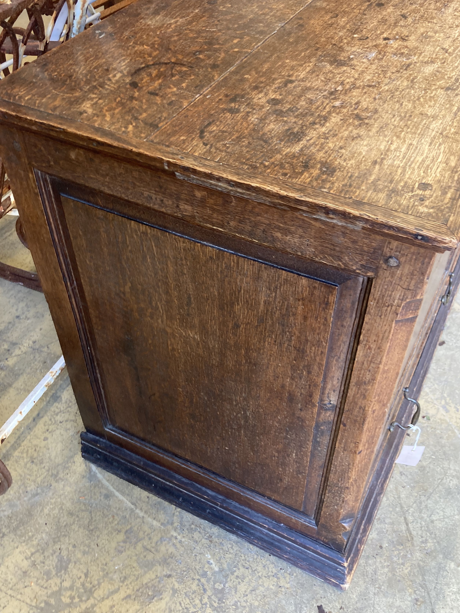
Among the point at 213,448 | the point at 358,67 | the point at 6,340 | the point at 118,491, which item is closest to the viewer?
the point at 358,67

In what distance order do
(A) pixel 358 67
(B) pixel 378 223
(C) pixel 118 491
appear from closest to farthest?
1. (B) pixel 378 223
2. (A) pixel 358 67
3. (C) pixel 118 491

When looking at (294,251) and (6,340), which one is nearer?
(294,251)

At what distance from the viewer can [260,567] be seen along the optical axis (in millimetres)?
1365

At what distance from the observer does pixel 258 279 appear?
88cm

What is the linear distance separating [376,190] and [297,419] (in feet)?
1.66

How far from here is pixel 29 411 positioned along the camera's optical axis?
1693 millimetres

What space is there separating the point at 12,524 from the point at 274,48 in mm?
1293

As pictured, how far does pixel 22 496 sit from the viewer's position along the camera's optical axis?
4.88ft

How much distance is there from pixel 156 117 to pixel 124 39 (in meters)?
0.29

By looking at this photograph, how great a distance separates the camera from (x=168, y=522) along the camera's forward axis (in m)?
1.44

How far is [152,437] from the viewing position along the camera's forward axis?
4.55 feet

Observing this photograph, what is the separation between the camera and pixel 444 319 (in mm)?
1788

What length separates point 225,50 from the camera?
100 centimetres

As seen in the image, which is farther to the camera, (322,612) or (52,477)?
(52,477)

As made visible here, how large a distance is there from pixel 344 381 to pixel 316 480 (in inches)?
12.4

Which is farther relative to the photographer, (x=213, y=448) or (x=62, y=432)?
(x=62, y=432)

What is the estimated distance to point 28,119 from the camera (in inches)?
32.6

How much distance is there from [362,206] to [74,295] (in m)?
0.67

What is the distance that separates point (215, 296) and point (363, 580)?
86 cm

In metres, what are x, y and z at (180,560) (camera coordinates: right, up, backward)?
(-0.12, -0.63, -1.37)

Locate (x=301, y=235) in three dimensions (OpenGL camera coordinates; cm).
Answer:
(10, 10, -76)

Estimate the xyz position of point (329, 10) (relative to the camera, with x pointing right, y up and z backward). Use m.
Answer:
(0.20, 0.60, -1.14)
